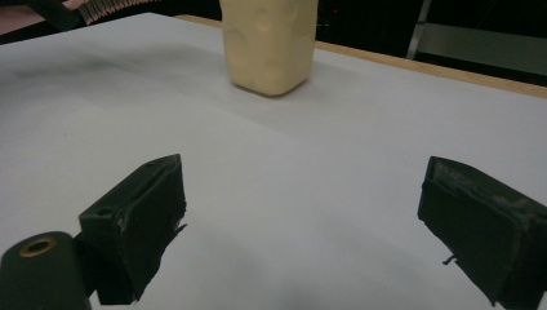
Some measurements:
Question: Tell me which of the cup and the spot at <195, 237> sits nearer to the lens.
Answer: The spot at <195, 237>.

Question: Looking at this photo, what's the depth of the spot at <432, 43>? Round it.
Answer: 149 cm.

